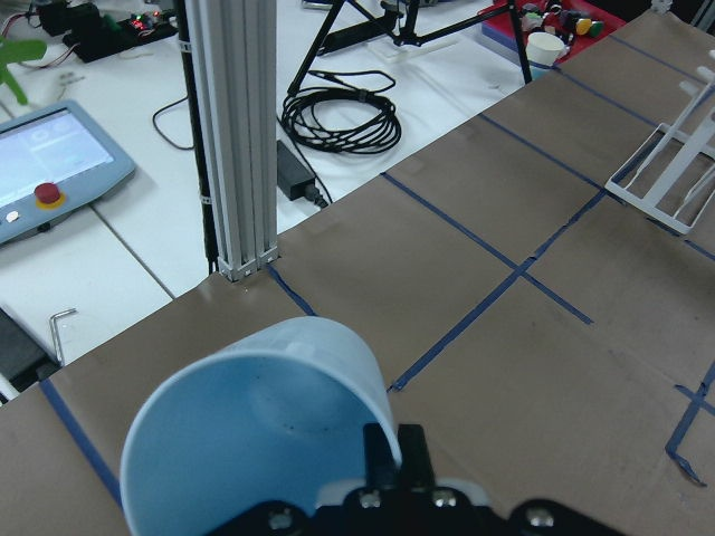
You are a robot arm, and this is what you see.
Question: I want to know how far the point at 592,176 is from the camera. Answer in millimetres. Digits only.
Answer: 799

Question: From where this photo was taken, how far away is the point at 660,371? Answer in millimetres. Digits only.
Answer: 589

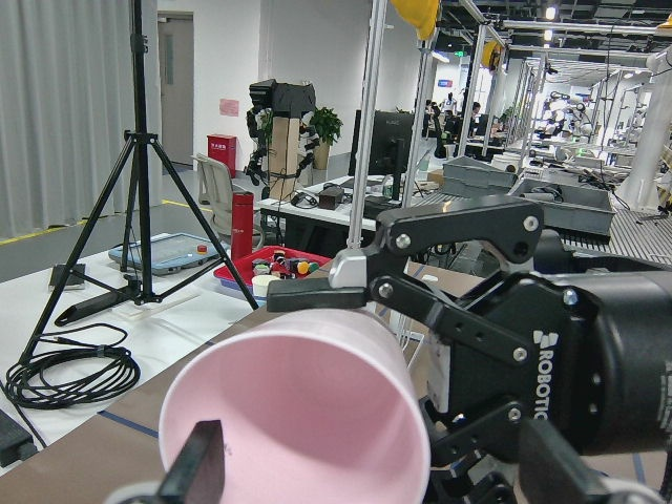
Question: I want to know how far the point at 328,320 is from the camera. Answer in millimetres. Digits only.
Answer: 174

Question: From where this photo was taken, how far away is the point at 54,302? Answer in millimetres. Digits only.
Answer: 923

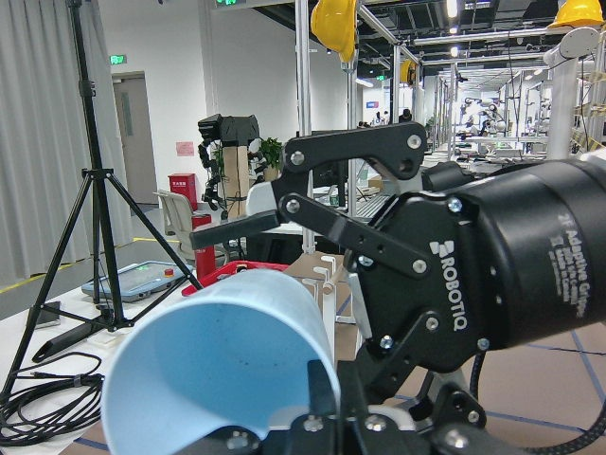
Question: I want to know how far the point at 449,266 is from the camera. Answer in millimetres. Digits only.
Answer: 192

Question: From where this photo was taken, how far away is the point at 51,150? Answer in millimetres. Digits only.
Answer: 3907

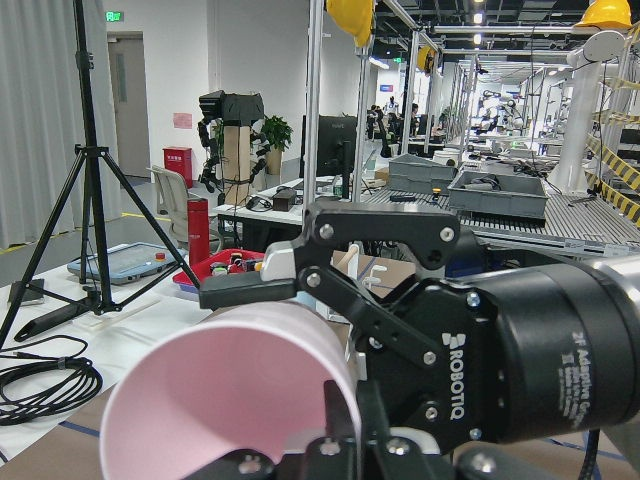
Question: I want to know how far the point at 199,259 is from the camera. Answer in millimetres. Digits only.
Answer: 1466

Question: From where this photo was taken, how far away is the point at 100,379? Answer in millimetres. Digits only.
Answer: 876

